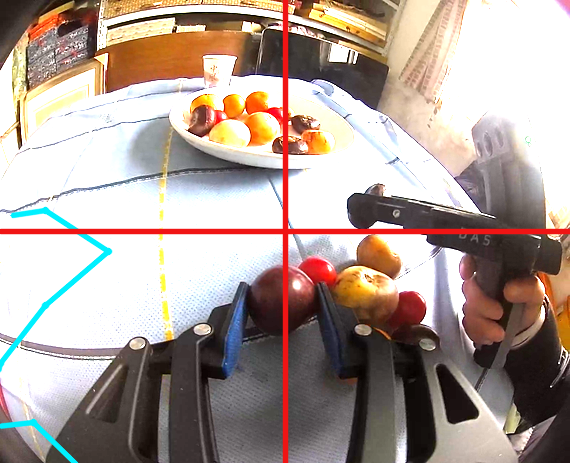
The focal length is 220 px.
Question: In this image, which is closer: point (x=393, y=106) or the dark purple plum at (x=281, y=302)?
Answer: The dark purple plum at (x=281, y=302)

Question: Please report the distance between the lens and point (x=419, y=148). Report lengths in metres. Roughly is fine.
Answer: 0.40 m

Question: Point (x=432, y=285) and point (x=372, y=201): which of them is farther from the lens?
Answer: Point (x=432, y=285)

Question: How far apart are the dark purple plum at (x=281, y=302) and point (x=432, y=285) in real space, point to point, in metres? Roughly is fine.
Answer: 0.18 m

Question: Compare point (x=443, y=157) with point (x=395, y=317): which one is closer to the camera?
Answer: Point (x=395, y=317)

